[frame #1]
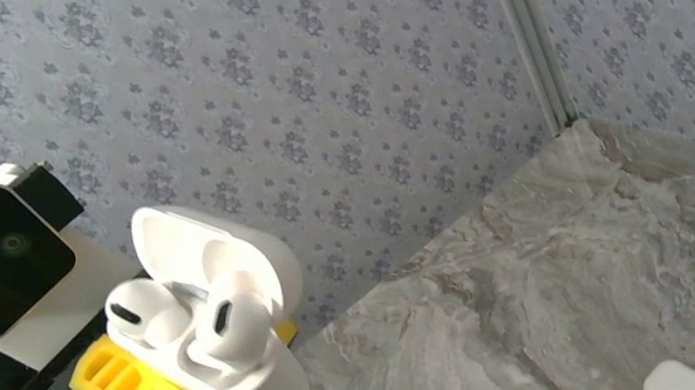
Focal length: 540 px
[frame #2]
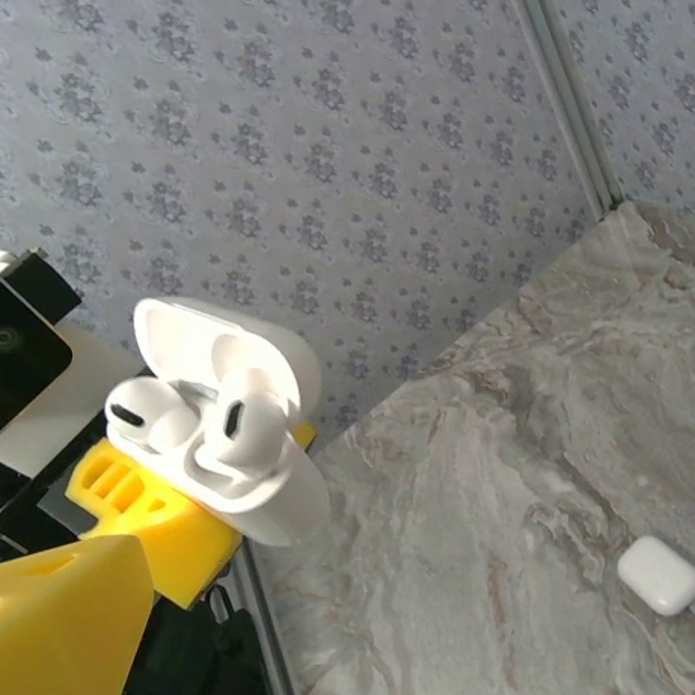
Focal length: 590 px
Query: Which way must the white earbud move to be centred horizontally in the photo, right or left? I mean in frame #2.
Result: right
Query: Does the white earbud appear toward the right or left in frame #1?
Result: left
